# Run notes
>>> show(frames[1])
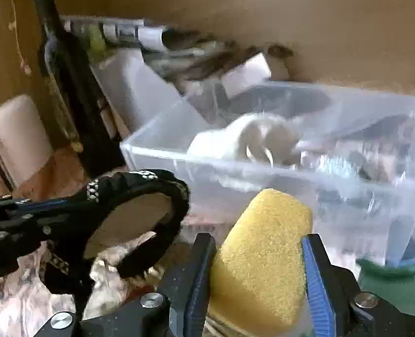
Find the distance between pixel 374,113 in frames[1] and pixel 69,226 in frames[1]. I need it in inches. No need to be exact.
Around 12 inches, point to point.
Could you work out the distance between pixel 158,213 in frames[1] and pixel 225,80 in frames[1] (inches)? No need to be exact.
approx 10 inches
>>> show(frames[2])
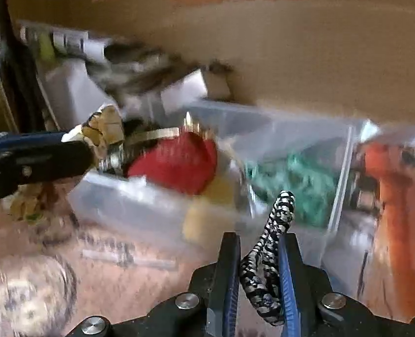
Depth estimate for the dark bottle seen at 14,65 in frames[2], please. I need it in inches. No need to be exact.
Maybe 13 inches.
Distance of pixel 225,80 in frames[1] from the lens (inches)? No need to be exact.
Close to 16 inches.
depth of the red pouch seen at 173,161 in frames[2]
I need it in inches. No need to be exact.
About 10 inches from the camera.
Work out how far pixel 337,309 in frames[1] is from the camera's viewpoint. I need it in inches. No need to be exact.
Close to 3 inches.
